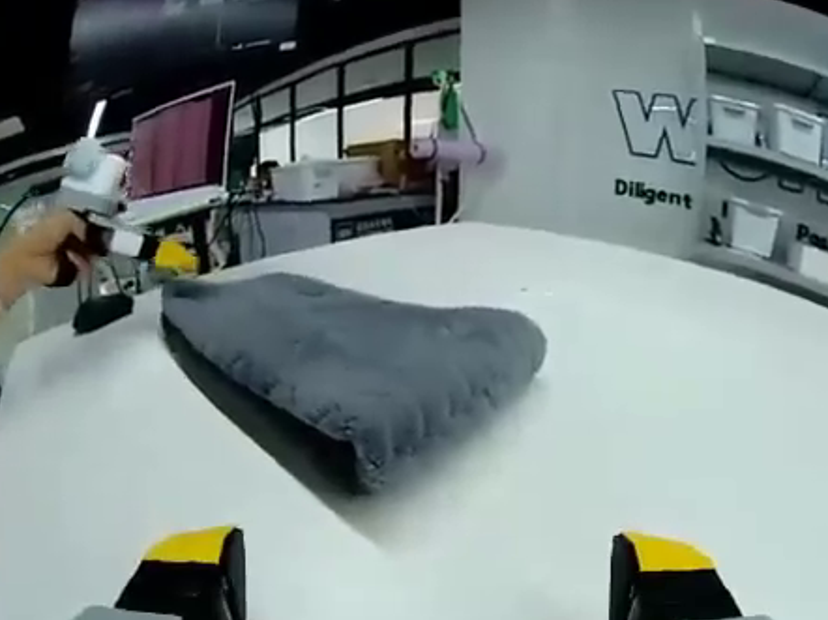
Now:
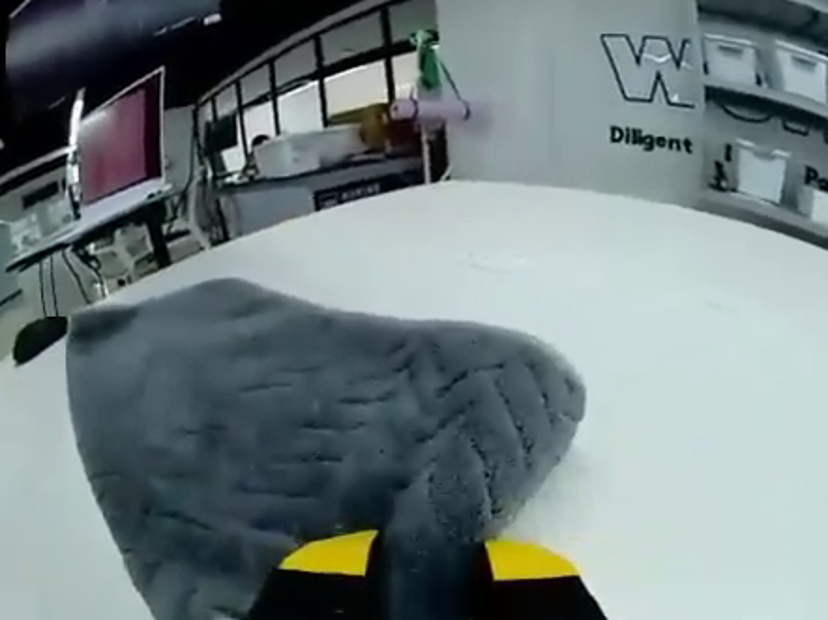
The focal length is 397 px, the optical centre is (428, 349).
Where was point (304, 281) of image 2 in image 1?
[370, 292]
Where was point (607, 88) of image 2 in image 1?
[615, 142]
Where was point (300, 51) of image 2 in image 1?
[323, 78]
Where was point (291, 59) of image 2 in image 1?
[313, 84]
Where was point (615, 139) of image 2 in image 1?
[619, 191]
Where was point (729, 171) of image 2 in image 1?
[724, 227]
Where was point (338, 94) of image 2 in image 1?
[354, 125]
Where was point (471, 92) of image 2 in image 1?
[486, 136]
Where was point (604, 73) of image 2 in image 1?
[613, 127]
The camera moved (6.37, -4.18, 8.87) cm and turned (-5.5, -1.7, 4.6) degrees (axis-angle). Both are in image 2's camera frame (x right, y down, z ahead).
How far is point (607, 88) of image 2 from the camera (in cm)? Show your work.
Same point in image 1: (615, 142)
Lens distortion: too large to triangulate
Depth by eye: about 185.0 cm
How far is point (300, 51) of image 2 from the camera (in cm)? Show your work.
Same point in image 1: (323, 78)
Lens distortion: too large to triangulate
Depth by eye: about 351.2 cm
